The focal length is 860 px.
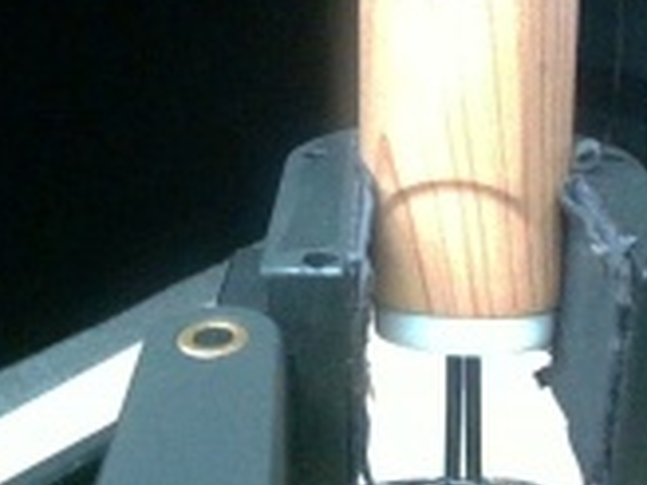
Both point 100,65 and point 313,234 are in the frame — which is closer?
point 313,234

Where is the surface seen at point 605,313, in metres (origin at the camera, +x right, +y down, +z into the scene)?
(0.027, 0.007, 0.080)

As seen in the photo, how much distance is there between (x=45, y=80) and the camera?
1222mm

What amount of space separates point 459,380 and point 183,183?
1.36 m

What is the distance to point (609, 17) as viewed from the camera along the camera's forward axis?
1568mm

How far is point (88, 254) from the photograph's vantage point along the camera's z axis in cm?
135.5

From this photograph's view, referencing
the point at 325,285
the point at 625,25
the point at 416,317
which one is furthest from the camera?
the point at 625,25

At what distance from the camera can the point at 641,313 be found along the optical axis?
76mm

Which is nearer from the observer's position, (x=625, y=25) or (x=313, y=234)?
(x=313, y=234)

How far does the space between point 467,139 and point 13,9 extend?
3.919 feet

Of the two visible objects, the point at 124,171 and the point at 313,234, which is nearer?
the point at 313,234

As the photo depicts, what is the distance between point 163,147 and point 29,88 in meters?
0.25

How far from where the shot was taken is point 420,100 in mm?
94

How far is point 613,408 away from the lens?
0.08 m

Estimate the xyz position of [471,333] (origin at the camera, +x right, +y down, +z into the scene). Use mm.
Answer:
(17, 10, 98)

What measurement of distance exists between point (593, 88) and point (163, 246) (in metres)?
0.88

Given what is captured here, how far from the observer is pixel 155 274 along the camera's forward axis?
4.762 ft

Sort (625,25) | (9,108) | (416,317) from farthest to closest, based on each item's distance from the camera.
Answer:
(625,25)
(9,108)
(416,317)

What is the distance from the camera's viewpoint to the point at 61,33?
3.999 ft

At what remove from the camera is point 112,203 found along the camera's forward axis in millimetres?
1358

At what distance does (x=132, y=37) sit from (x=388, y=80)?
126.9 cm

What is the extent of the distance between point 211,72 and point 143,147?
0.17m

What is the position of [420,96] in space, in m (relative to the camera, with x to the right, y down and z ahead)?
(0.011, -0.016, 0.094)
